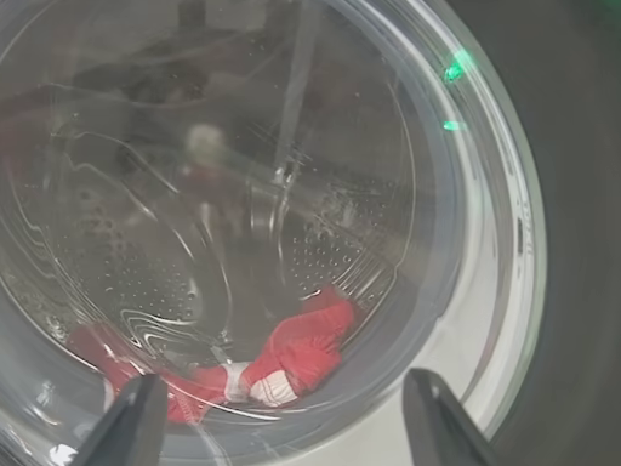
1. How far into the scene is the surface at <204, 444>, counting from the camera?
Along the camera's viewing axis, the surface at <204, 444> is 37.0 centimetres out.
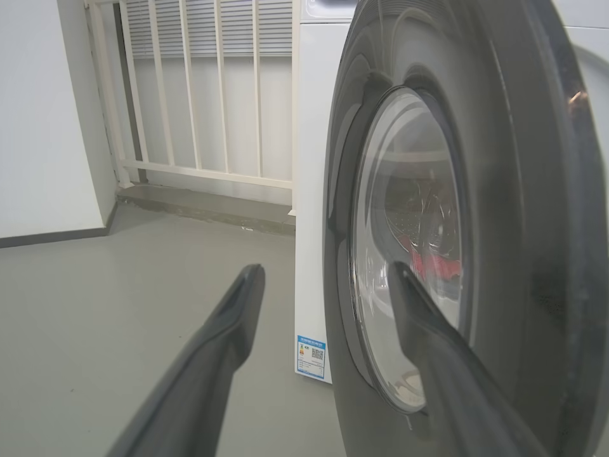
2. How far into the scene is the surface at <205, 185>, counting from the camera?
Along the camera's viewing axis, the surface at <205, 185> is 180.2 centimetres out.
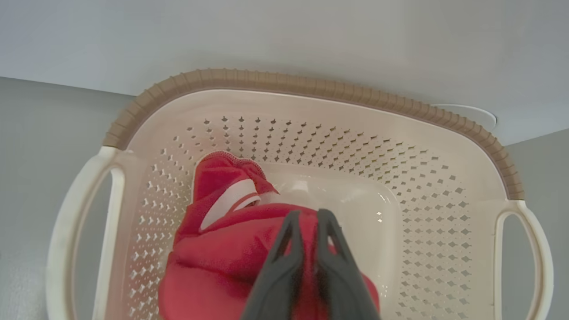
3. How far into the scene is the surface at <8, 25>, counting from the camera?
Along the camera's viewing axis, the surface at <8, 25> is 21.0 centimetres out.
